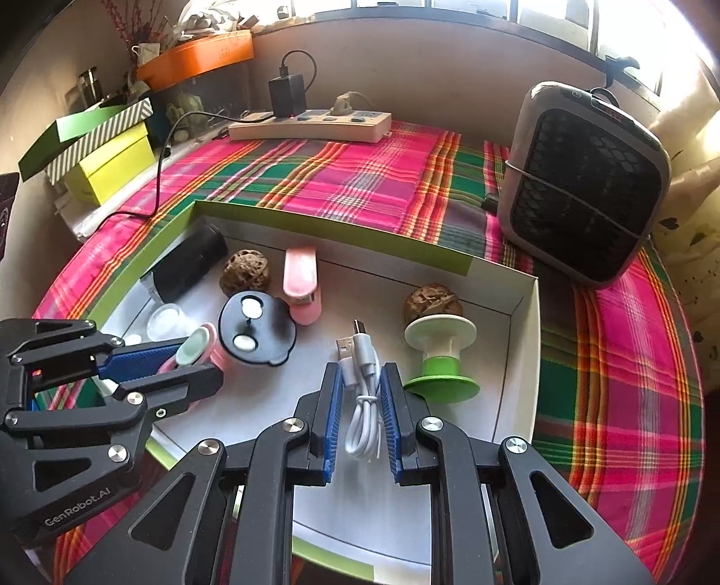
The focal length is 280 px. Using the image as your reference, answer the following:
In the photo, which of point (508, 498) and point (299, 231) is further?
point (299, 231)

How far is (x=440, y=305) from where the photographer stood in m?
0.13

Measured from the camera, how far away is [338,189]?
0.776 feet

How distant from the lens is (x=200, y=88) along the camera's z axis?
357 mm

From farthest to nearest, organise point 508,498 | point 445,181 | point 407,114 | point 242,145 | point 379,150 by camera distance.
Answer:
point 407,114, point 242,145, point 379,150, point 445,181, point 508,498

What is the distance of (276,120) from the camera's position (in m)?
0.34

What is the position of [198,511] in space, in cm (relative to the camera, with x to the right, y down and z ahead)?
(-3.6, 4.7, 4.1)

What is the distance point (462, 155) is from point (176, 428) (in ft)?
1.26

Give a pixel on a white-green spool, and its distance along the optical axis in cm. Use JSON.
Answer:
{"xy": [441, 360], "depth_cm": 10.9}

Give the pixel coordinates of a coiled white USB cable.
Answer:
[363, 405]

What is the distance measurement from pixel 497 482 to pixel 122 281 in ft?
0.73

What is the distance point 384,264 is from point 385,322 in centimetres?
3.4

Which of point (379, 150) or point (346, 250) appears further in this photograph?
point (379, 150)

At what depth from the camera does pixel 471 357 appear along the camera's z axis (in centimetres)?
13.5

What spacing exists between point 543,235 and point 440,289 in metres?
0.10

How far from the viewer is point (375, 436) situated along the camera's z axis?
11.0 centimetres

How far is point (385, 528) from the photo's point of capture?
88 millimetres

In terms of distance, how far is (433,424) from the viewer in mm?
78

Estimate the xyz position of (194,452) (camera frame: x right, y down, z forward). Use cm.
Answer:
(-4.7, 4.3, 6.1)
